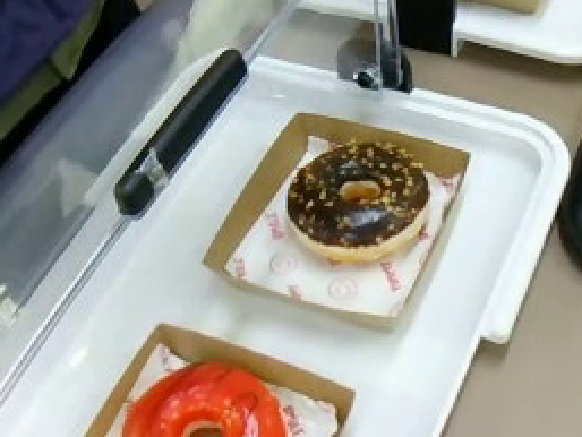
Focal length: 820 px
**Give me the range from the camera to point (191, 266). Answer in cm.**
54.8 cm

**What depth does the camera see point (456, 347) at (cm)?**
47.8 cm

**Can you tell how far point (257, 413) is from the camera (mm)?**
434 mm

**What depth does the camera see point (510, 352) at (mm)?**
475 mm

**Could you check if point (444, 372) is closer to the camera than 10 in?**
no

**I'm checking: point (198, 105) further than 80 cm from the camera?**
no

